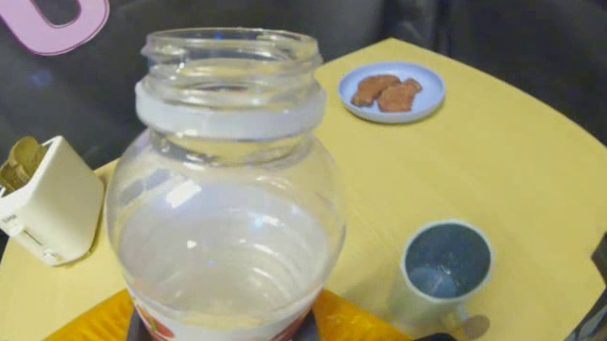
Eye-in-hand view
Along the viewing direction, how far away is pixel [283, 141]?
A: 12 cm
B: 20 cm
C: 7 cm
C
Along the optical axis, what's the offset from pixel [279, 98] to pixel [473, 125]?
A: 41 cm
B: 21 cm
A
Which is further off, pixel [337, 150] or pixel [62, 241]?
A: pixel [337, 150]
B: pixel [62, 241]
A
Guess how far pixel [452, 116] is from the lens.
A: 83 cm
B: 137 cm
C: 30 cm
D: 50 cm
D
